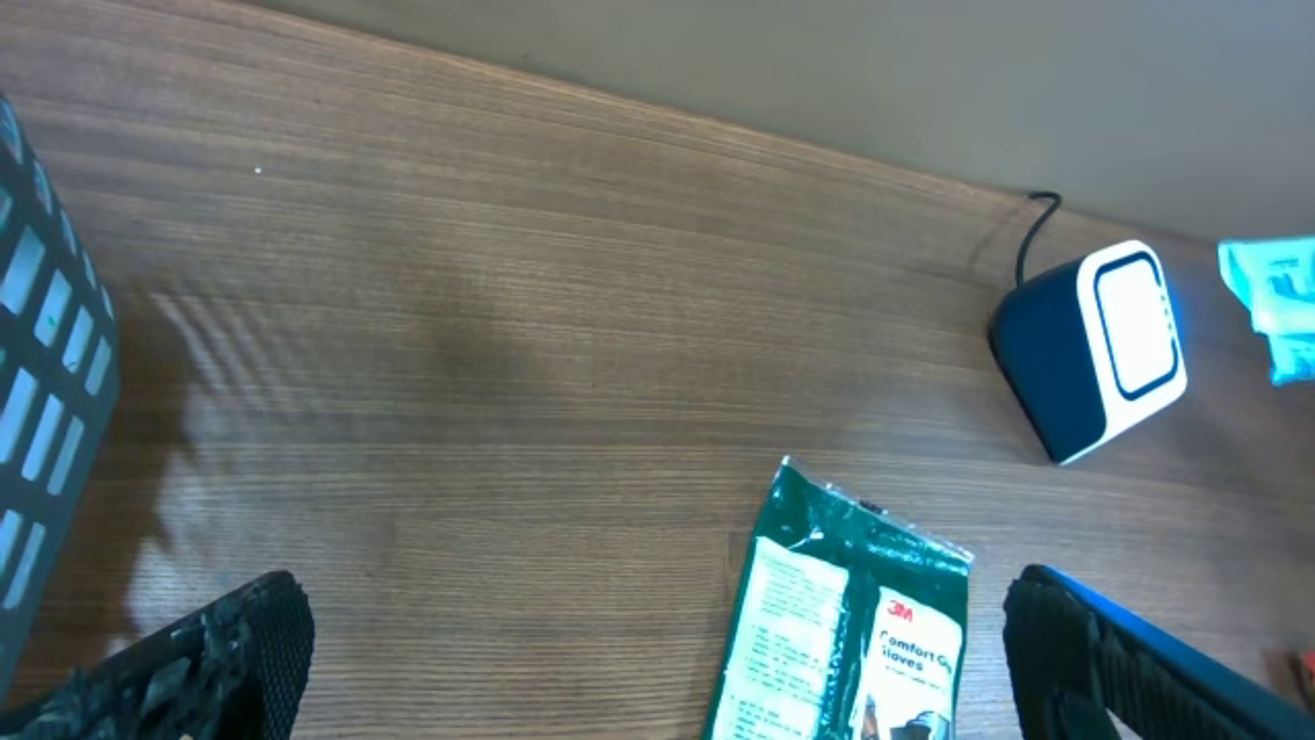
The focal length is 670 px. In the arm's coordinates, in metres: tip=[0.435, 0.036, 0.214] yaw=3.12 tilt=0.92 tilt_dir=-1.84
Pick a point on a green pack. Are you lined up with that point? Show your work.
Green pack: at (843, 660)
Where the gripper would land if lowered vertically: (497, 649)
Error right in the picture ≈ 0.169 m
Error up in the picture ≈ -0.002 m
Picture right, in the arm's axes = (cos(yaw), sin(yaw)) = (cos(3.12), sin(3.12)) = (-1.000, 0.022)
Picture up, in the arm's axes = (-sin(yaw), cos(yaw)) = (-0.022, -1.000)
Move = error right × picture right + error up × picture up = 0.169 × (-1.000, 0.022) + (-0.002) × (-0.022, -1.000) = (-0.169, 0.006) m
New position = tip + move = (0.435, 0.036) + (-0.169, 0.006) = (0.266, 0.042) m
Length of the move = √((-0.169)² + 0.006²) = 0.169 m
Lined up (within 0.02 m)? 0.169 ≥ 0.02, so no
